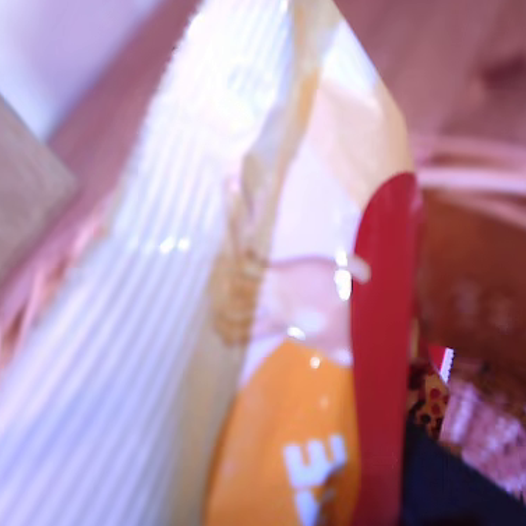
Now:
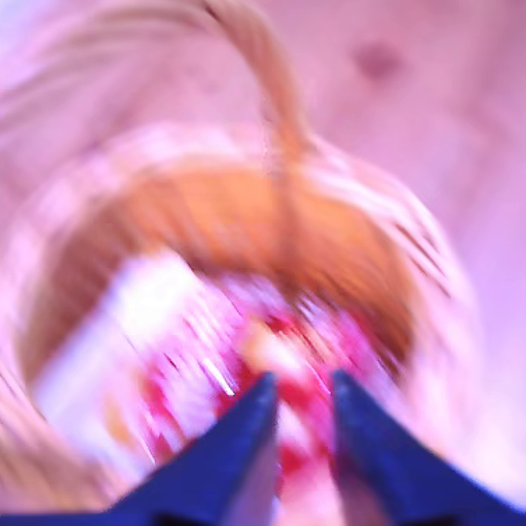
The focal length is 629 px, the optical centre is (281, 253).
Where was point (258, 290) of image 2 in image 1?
hidden
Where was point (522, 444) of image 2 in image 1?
out of view
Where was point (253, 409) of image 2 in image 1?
on the gripper
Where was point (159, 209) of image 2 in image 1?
hidden
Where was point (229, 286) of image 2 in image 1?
hidden
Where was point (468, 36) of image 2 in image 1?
out of view
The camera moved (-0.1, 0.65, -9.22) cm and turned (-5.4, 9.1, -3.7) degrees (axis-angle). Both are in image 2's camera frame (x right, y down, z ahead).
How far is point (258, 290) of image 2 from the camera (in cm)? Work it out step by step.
Same point in image 1: hidden, so can't triangulate
Estimated depth ≈ 35.5 cm
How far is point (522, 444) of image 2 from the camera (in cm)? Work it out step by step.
Same point in image 1: out of view, so can't triangulate
Estimated depth ≈ 30.7 cm
